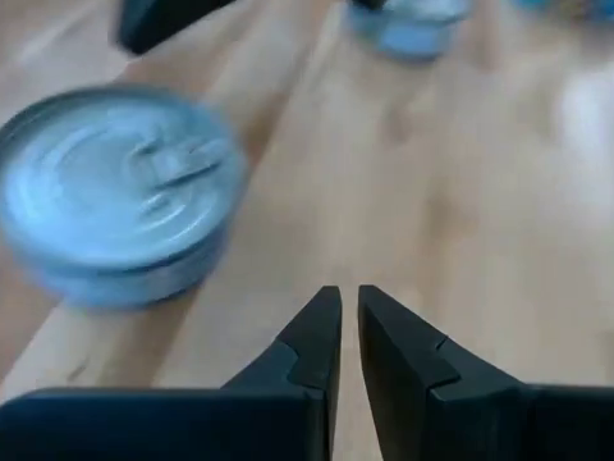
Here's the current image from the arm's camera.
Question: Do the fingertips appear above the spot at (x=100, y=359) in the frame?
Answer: yes

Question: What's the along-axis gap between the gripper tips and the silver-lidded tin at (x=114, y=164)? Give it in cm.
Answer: 4.9

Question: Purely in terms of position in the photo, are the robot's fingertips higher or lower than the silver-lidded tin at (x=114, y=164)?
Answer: lower

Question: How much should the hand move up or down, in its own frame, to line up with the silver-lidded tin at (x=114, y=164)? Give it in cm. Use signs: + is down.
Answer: -2.9

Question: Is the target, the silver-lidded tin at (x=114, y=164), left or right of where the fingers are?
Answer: left

